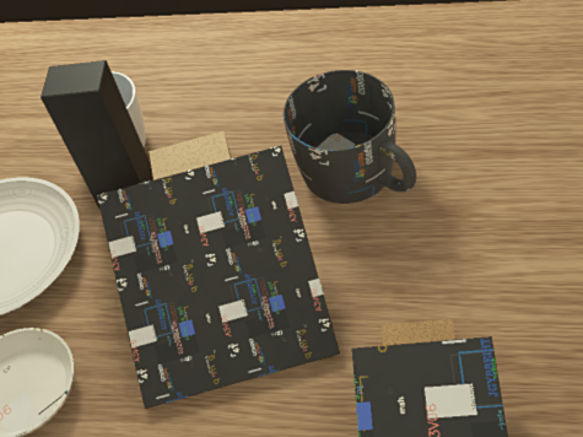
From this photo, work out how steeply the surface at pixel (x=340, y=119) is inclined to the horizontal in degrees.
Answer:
83
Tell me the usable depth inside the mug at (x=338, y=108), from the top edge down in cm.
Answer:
6.5
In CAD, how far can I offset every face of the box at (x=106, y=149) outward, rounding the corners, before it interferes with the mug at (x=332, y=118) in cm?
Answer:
11.9
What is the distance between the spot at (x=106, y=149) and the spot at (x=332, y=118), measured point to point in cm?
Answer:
18.4
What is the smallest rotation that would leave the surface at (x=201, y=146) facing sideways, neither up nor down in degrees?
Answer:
90
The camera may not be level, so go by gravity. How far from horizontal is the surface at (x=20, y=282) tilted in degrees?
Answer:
2
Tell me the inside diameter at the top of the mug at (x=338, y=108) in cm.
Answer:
8.2
